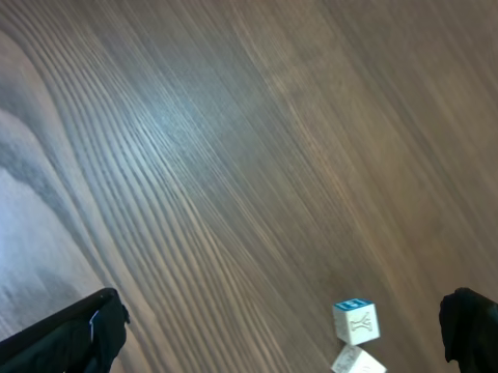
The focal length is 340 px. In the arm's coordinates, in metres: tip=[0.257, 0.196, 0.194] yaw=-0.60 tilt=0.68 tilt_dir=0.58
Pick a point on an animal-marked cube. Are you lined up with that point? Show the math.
Animal-marked cube: pixel (355, 316)
Spot straight below the gripper: (215, 263)
Gap right in the image ≈ 0.120 m
Gap up in the image ≈ -0.045 m
Image right, in the arm's axes = (cos(yaw), sin(yaw)) = (cos(-0.60), sin(-0.60)) = (0.825, -0.565)
Image up, in the arm's axes = (-sin(yaw), cos(yaw)) = (0.565, 0.825)
Move = gap right × image right + gap up × image up = 0.120 × (0.825, -0.565) + (-0.045) × (0.565, 0.825) = (0.074, -0.105) m
Target = tip + move = (0.257, 0.196) + (0.074, -0.105) = (0.331, 0.091) m
Distance to move = √(0.074² + (-0.105)²) = 0.128 m
Lined up (within 0.02 m)? 0.128 ≥ 0.02, so no
